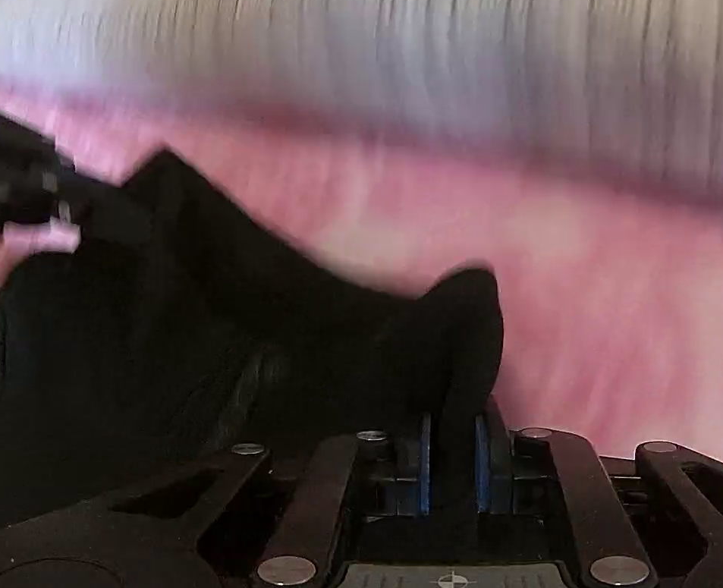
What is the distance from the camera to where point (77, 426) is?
0.766ft

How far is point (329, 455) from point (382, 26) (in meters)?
0.263

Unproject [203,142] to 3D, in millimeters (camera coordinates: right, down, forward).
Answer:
(-114, -105, 382)

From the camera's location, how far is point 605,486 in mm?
71

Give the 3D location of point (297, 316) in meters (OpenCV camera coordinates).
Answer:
(-0.025, 0.009, 0.222)

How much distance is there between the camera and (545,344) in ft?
0.735

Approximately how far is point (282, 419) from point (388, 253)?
107 mm

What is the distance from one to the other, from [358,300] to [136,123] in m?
0.330

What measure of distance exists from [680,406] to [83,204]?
276 mm

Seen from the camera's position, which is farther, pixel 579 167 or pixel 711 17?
pixel 579 167

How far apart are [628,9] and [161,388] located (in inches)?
10.22

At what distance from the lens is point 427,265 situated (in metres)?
0.265

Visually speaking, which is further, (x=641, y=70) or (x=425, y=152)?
(x=425, y=152)

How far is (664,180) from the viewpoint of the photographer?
0.239m

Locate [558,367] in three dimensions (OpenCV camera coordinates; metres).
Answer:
(0.078, 0.030, 0.216)

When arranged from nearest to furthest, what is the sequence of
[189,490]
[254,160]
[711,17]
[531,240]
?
[189,490]
[711,17]
[531,240]
[254,160]

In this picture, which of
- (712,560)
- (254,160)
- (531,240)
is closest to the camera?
(712,560)

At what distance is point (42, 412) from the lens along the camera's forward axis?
0.795 feet

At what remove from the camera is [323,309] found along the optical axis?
22.0cm

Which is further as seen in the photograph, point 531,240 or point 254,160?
point 254,160

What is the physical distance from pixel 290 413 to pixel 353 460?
0.121 m

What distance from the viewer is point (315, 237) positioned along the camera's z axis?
29.9cm

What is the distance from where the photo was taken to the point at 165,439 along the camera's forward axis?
0.218 metres
